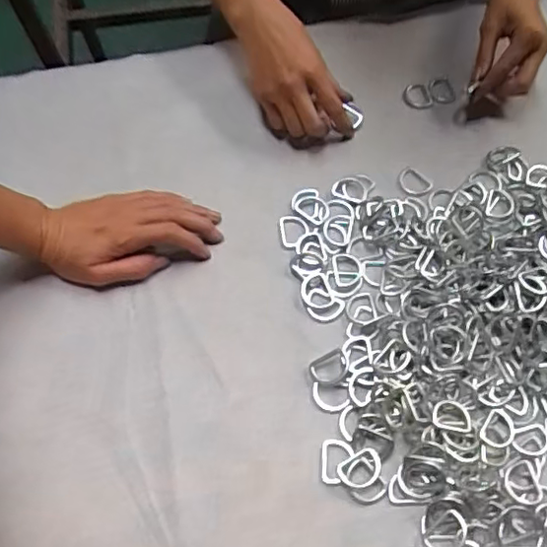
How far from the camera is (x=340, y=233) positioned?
1.790 ft

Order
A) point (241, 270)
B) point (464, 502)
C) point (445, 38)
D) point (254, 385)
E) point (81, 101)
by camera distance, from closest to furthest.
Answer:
point (464, 502) → point (254, 385) → point (241, 270) → point (81, 101) → point (445, 38)

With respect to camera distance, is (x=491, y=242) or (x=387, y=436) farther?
(x=491, y=242)

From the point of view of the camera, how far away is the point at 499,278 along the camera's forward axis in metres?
0.488

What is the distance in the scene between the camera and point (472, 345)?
475mm

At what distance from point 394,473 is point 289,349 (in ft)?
0.436

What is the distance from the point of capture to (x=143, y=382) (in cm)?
50.3

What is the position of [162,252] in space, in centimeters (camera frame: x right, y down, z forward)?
(-9.4, -1.7, 54.1)

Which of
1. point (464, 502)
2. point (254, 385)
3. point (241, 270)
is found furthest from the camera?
point (241, 270)

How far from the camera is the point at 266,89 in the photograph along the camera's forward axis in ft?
1.939

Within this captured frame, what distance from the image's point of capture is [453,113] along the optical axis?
0.604m

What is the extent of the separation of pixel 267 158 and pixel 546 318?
30.0cm

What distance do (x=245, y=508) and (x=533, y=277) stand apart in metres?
0.298

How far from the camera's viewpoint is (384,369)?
1.546 feet

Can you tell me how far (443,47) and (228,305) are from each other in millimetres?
417

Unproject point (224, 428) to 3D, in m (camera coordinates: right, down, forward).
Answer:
(-0.037, 0.123, 0.479)

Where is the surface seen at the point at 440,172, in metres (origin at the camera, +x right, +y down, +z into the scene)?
(0.162, -0.097, 0.568)

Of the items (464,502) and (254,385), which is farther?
(254,385)

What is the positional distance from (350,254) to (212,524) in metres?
0.249

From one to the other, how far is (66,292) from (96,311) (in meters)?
0.034

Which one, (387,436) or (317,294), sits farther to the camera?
(317,294)

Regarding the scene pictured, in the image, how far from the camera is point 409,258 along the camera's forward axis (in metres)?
0.522

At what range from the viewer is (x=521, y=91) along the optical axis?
1.894ft
